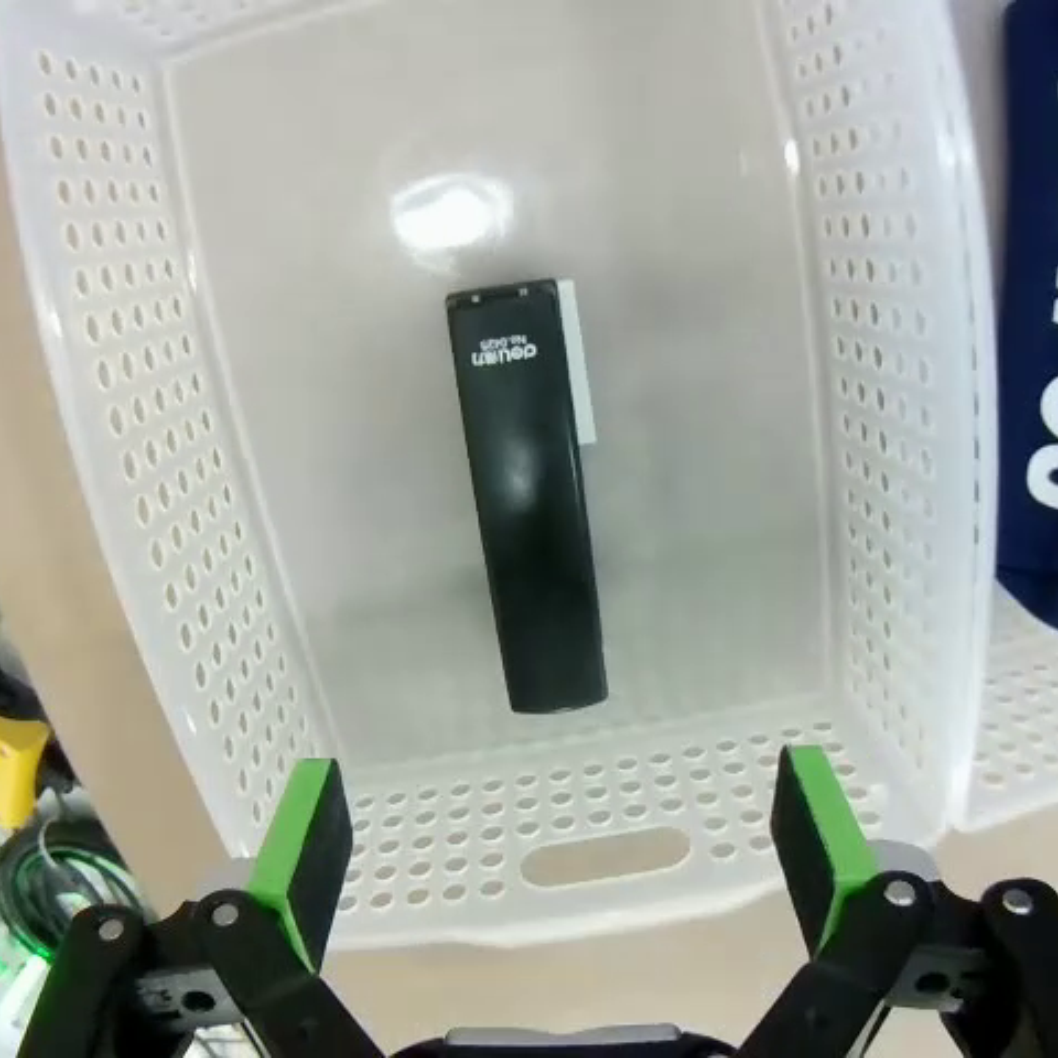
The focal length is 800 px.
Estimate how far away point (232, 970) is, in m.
0.089
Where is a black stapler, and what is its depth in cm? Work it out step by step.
Pixel: (525, 499)
Edges: (501, 287), (557, 711)
Apparent size = √((557 − 501)² + (711 − 287)²) = 428 px
True size ≈ 11.5 cm
Distance from the camera = focal length × true size / apparent size = 800 × 11.5 / 428 = 21.5 cm
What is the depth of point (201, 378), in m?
0.224
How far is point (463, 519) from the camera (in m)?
0.254
